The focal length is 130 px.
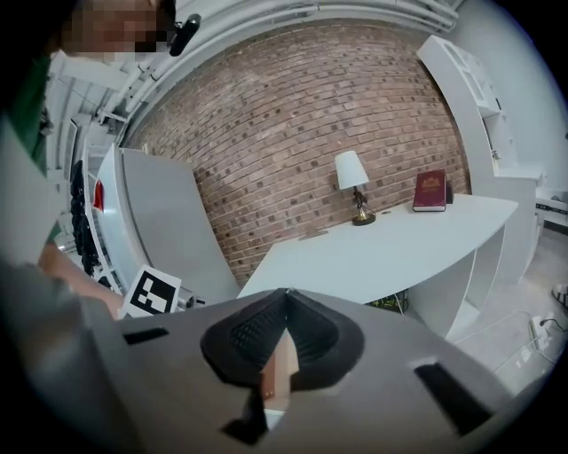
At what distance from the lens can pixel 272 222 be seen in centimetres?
87.6

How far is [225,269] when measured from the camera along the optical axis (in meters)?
0.880

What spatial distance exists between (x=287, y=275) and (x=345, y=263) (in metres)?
0.204

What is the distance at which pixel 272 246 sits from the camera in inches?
35.90

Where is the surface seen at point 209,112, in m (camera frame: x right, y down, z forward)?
(-0.588, -0.842, 0.765)

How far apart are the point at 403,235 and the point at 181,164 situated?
48.95 inches

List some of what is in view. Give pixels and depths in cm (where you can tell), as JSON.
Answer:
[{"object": "red book", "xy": [430, 191]}, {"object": "lamp", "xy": [352, 176], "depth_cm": 58.8}]

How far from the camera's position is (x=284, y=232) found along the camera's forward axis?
87.8cm

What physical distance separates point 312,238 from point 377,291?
492mm

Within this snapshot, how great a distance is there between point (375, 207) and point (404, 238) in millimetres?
429

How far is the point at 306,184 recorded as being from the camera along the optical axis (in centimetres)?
79.4

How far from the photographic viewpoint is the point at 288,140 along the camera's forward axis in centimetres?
74.9

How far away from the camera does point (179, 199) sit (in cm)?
65.7

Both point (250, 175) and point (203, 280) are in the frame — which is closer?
point (203, 280)

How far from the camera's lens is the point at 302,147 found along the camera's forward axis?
74.9 cm

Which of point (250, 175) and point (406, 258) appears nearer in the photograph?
point (406, 258)

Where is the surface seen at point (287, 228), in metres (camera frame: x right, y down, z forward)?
(0.011, 0.037, 0.868)
